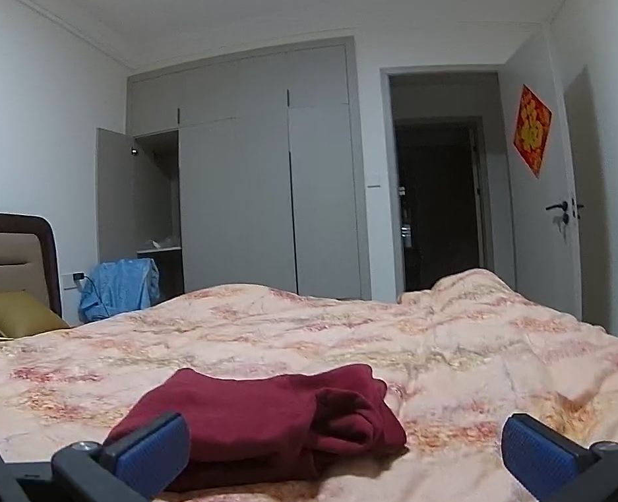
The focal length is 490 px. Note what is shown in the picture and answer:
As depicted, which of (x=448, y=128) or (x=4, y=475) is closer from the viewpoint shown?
(x=4, y=475)

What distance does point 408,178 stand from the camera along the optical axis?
4723 millimetres

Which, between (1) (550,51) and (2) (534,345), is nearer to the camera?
(2) (534,345)

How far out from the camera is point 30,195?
8.370 ft

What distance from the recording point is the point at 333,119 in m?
3.299

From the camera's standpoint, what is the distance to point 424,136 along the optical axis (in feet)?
15.234

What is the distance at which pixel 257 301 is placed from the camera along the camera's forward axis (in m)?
1.932

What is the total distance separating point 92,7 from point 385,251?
2745 mm

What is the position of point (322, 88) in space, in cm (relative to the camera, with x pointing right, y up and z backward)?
(8.5, 115.0, -332.0)

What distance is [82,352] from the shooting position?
1.079m

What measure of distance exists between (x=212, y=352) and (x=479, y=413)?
656 mm

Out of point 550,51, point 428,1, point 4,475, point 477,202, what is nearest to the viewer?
point 4,475

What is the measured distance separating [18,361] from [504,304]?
46.93 inches

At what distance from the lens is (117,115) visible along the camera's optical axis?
3495 millimetres

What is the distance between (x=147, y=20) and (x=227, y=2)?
642 mm

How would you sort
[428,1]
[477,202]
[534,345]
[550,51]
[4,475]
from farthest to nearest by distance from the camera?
[477,202] → [428,1] → [550,51] → [534,345] → [4,475]

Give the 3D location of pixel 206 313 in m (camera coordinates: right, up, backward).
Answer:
(-0.392, -0.233, -1.817)

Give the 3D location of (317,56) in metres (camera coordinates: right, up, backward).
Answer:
(0.045, 1.411, -3.336)

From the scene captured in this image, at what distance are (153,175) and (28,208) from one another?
1.511m

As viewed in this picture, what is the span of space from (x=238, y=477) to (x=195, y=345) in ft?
2.615

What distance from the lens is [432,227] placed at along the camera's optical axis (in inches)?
184.26

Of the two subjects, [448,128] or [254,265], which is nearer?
[254,265]

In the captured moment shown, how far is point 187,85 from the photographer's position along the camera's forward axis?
11.535 feet
